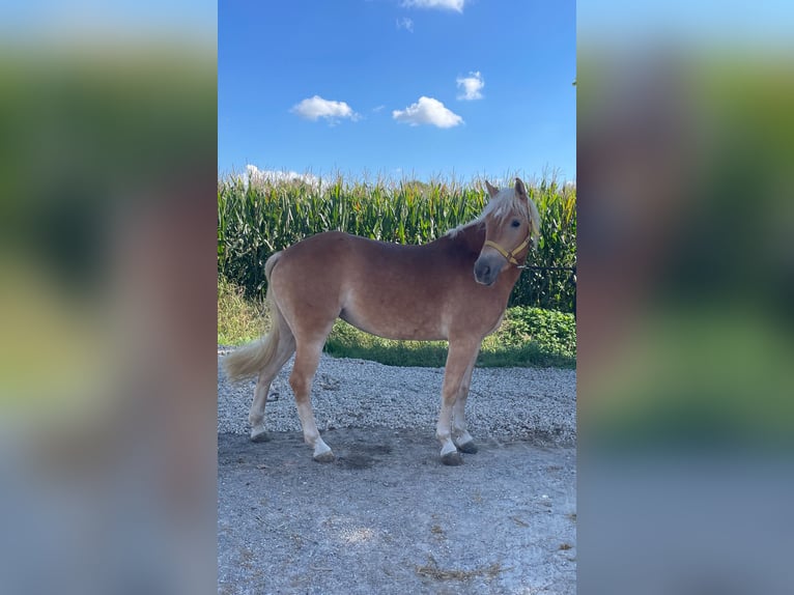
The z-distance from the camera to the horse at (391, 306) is 3.37m.
